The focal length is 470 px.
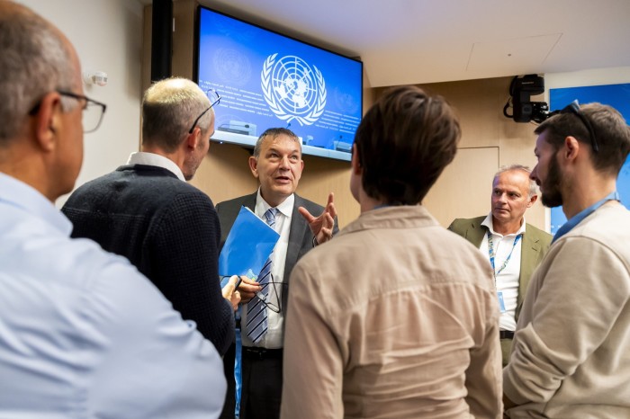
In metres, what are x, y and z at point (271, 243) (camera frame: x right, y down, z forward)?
(-0.16, 0.13, 1.77)

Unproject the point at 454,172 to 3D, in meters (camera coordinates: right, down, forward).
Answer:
(1.58, -0.42, 5.31)

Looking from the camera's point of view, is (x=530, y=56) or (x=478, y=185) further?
(x=478, y=185)

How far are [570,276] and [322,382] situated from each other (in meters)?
0.75

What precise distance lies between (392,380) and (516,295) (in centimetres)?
206

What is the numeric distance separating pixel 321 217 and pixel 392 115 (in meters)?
1.08

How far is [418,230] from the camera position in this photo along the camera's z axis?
3.34 ft

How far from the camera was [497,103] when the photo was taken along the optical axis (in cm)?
518

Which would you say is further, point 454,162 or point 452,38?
point 454,162

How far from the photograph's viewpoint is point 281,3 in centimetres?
326

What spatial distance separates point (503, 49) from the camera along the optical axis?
408cm

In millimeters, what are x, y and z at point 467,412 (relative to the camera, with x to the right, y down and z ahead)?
(342, 454, 1050)

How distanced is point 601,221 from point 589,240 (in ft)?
0.34

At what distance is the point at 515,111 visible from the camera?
4742 mm

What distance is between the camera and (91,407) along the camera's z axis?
553mm

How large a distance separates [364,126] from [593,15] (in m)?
3.39

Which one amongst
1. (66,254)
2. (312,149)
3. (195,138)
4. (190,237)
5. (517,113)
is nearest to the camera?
(66,254)

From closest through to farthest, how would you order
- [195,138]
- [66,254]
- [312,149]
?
1. [66,254]
2. [195,138]
3. [312,149]

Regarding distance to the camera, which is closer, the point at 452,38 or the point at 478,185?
the point at 452,38

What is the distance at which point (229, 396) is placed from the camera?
6.73 ft

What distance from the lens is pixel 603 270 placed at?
4.01 ft

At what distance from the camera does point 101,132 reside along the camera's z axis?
273 centimetres

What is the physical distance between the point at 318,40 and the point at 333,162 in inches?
41.5
